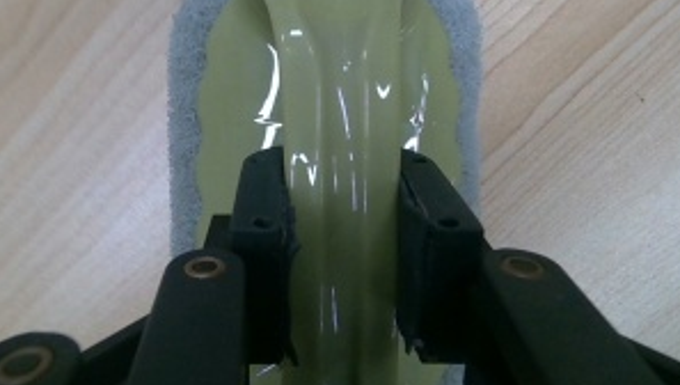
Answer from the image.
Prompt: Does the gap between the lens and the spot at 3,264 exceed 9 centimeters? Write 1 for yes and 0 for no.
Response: 1

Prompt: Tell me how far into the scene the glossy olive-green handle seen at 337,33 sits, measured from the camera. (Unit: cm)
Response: About 9.0 centimeters.

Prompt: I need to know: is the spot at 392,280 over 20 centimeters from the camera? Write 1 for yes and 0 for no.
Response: 0

